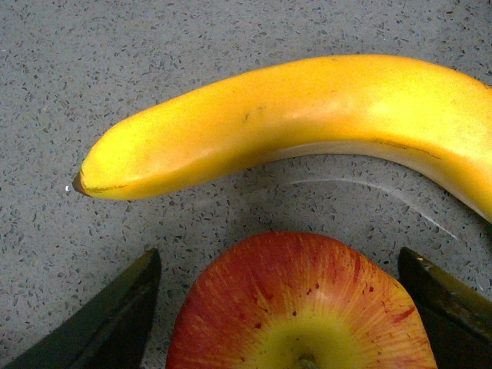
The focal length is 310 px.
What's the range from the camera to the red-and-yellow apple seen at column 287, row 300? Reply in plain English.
The depth is 6.8cm.
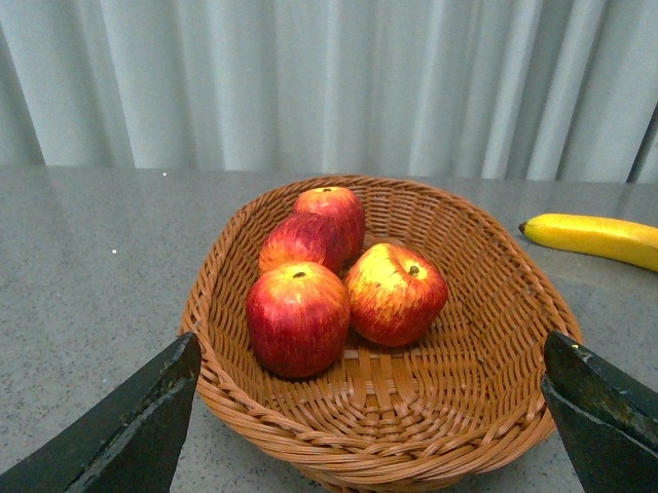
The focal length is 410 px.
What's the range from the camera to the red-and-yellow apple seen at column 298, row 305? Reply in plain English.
The depth is 23.8cm.
